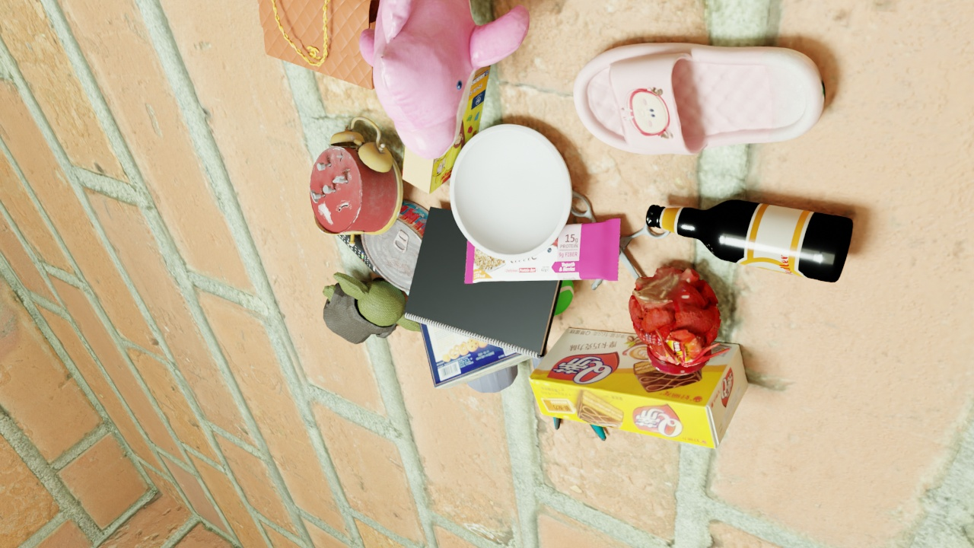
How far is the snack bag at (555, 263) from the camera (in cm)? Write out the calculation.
Edge pixels: (465, 253), (619, 249)
Physical size ≈ 17.7 cm
Size in the image = √((619 - 465)² + (253 - 249)²) = 154 px
Focal length ≈ 700 px
Distance from the camera = focal length × physical size / size in the image = 700 × 17.7 / 154 = 80.5 cm
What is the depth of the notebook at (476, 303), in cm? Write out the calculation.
Edge pixels: (417, 261), (555, 305)
Physical size ≈ 17.7 cm
Size in the image = √((555 - 417)² + (305 - 261)²) = 145 px
Distance from the camera = focal length × physical size / size in the image = 700 × 17.7 / 145 = 85.4 cm
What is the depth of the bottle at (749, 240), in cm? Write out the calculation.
Edge pixels: (646, 215), (848, 250)
Physical size ≈ 19.4 cm
Size in the image = √((848 - 646)² + (250 - 215)²) = 205 px
Distance from the camera = focal length × physical size / size in the image = 700 × 19.4 / 205 = 66.2 cm
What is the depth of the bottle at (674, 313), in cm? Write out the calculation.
Edge pixels: (673, 266), (673, 374)
Physical size ≈ 11.5 cm
Size in the image = 374 - 266 = 108 px
Distance from the camera = focal length × physical size / size in the image = 700 × 11.5 / 108 = 74.5 cm
